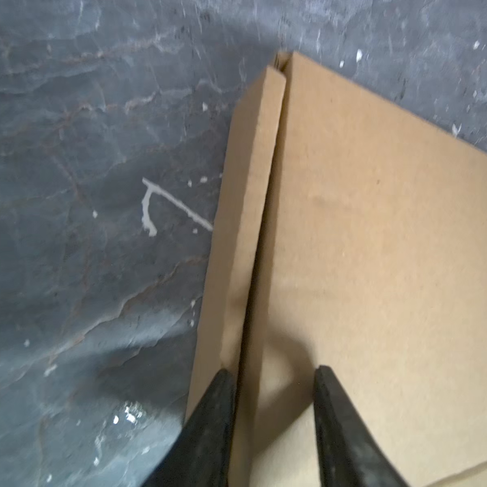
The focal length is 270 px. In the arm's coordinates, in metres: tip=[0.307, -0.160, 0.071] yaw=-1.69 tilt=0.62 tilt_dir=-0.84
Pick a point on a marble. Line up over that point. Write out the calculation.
Marble: at (47, 102)
Spot straight below the gripper: (270, 388)
Error right in the image ≈ -0.075 m
Error up in the image ≈ 0.101 m
Image right, in the arm's axes = (cos(yaw), sin(yaw)) = (cos(-1.69), sin(-1.69)) = (-0.119, -0.993)
Image up, in the arm's axes = (-sin(yaw), cos(yaw)) = (0.993, -0.119)
Move = error right * image right + error up * image up = -0.075 * (-0.119, -0.993) + 0.101 * (0.993, -0.119) = (0.109, 0.062) m
New position = tip + move = (0.307, -0.160) + (0.109, 0.062) = (0.416, -0.098) m
Distance to move = sqrt(0.109^2 + 0.062^2) = 0.125 m
Lined up to begin with (within 0.02 m)? 0.125 >= 0.02, so no
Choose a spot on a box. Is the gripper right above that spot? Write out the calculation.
Box: at (410, 279)
Spot straight below the gripper: (270, 388)
Error right in the image ≈ 0.072 m
Error up in the image ≈ 0.029 m
Image right, in the arm's axes = (cos(yaw), sin(yaw)) = (cos(-1.69), sin(-1.69)) = (-0.119, -0.993)
Image up, in the arm's axes = (-sin(yaw), cos(yaw)) = (0.993, -0.119)
Move = error right * image right + error up * image up = 0.072 * (-0.119, -0.993) + 0.029 * (0.993, -0.119) = (0.020, -0.075) m
New position = tip + move = (0.307, -0.160) + (0.020, -0.075) = (0.327, -0.235) m
Distance to move = sqrt(0.020^2 + (-0.075)^2) = 0.078 m
Lined up (within 0.02 m)? 0.078 >= 0.02, so no
